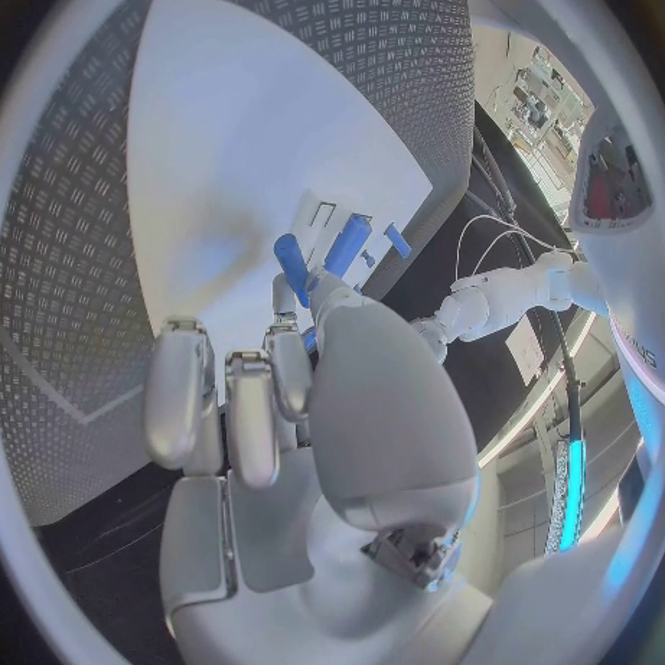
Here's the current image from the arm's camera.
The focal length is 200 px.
Question: Find the depth of pixel 423,201.
1) 15.5 cm
2) 4.1 cm
3) 7.9 cm
4) 30.2 cm
Answer: 4)

Question: Find the depth of pixel 176,244.
1) 62.5 cm
2) 8.2 cm
3) 16.1 cm
4) 31.7 cm
Answer: 2)

Question: Find the depth of pixel 429,257.
1) 40.5 cm
2) 86.3 cm
3) 19.0 cm
Answer: 2)

Question: Find the depth of pixel 469,378.
1) 94.2 cm
2) 143.0 cm
3) 62.1 cm
4) 217.1 cm
Answer: 1)

